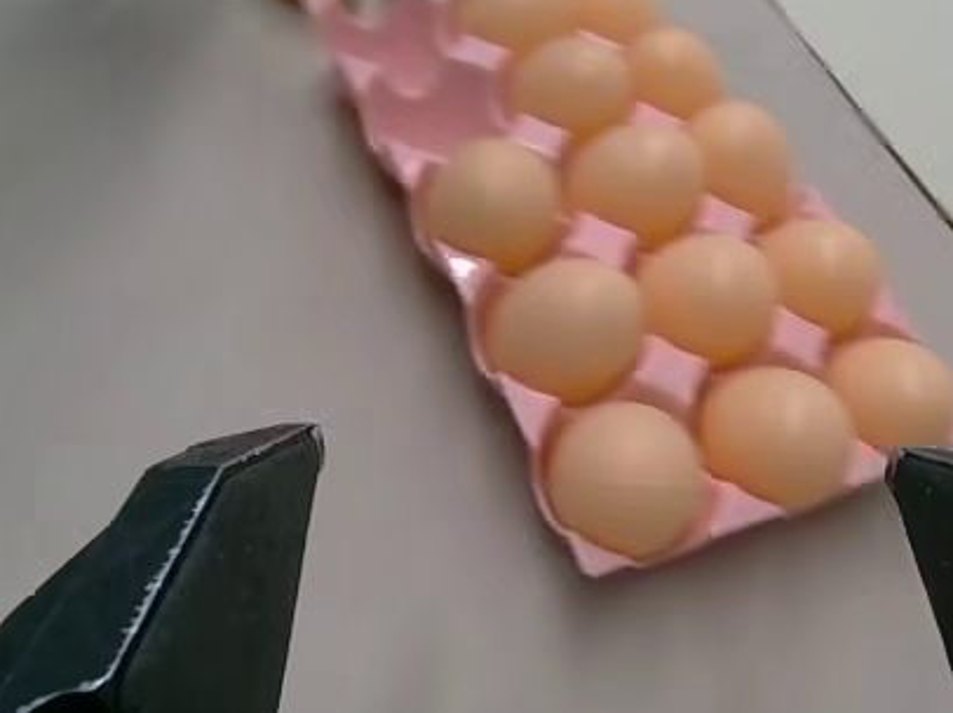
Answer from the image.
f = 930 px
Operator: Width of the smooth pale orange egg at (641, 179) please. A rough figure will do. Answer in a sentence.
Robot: The estimated width of the smooth pale orange egg at (641, 179) is 4cm.
